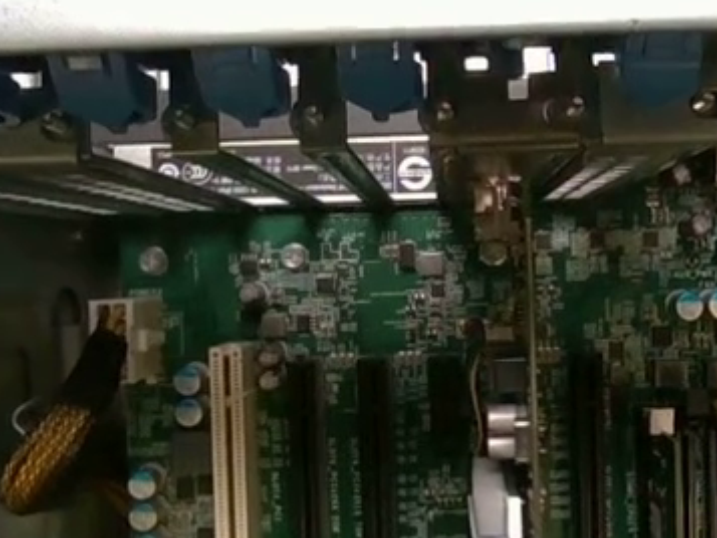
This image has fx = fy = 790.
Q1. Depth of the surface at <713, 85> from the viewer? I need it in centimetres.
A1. around 11.9 cm

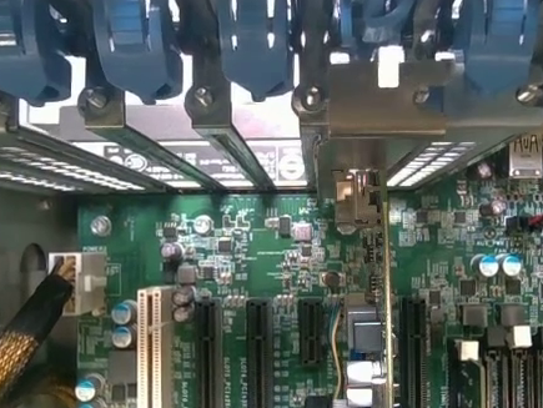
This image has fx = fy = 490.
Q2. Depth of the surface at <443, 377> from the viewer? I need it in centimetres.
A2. around 19.0 cm

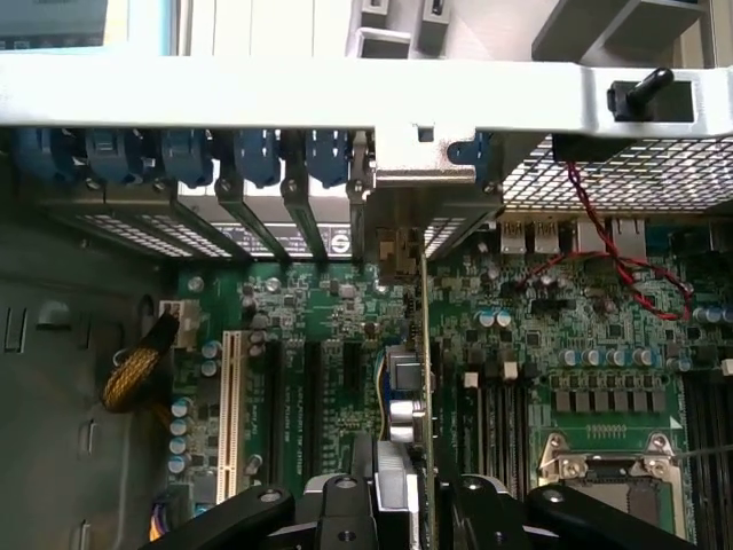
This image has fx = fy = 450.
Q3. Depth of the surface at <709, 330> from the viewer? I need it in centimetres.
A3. around 24.6 cm

